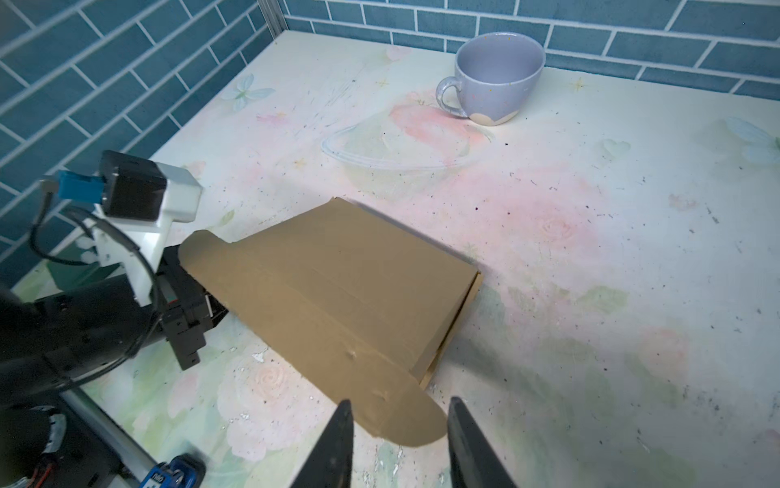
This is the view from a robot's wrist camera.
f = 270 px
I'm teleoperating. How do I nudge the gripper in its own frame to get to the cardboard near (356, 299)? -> Left: 3.0 cm, then down: 4.1 cm, then forward: 12.0 cm.
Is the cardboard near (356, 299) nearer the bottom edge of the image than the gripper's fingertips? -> No.
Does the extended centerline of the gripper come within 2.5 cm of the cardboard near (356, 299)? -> No.
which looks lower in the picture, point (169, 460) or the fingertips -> Point (169, 460).
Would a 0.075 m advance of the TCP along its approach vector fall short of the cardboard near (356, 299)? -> Yes.
